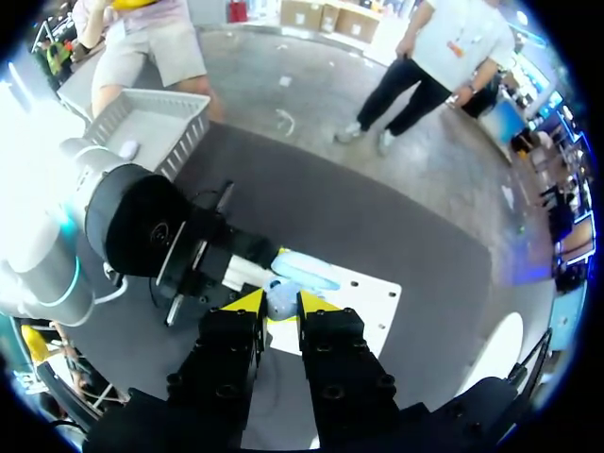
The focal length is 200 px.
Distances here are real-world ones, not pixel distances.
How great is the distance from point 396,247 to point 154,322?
0.456 meters

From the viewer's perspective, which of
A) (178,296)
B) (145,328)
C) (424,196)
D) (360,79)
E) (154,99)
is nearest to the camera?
(178,296)

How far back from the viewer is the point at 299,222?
12.80 inches

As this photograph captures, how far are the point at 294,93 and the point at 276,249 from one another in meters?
1.541

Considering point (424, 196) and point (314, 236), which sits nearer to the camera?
point (314, 236)

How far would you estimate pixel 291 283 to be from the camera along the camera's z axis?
12.6 centimetres

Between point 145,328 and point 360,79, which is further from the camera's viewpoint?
point 360,79

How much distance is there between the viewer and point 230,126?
0.367 m

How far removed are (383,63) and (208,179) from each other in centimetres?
260.8

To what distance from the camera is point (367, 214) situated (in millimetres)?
340

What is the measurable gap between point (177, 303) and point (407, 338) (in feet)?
1.241

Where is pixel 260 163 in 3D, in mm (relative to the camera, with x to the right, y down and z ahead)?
(-53, -102, 348)

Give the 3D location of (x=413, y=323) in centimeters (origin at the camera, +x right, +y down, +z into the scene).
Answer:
(23.4, 19.6, 29.0)

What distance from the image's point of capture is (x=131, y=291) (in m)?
0.263

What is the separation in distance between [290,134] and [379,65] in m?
1.701

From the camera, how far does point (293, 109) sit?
1.268m

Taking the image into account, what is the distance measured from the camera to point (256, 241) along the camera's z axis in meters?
0.151

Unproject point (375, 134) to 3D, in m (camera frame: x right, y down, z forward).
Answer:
(0.606, -0.615, 1.246)

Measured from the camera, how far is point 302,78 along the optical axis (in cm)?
139.2

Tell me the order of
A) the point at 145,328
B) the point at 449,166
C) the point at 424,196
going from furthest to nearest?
the point at 449,166, the point at 424,196, the point at 145,328

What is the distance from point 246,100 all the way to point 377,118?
92.5 cm

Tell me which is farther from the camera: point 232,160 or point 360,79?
point 360,79

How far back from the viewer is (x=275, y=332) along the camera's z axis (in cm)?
27.4
